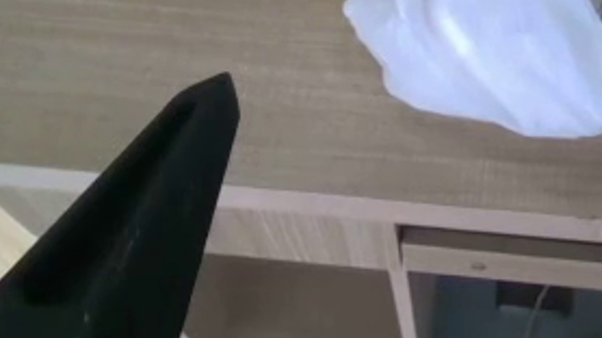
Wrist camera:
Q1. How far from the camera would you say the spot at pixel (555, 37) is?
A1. 35.1 centimetres

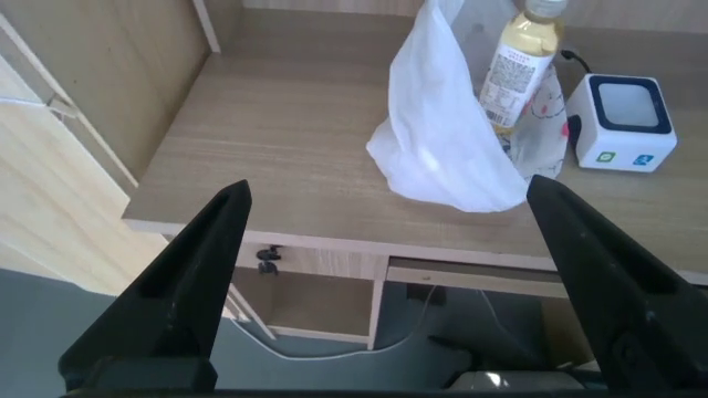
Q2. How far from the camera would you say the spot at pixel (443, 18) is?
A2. 38.8 centimetres

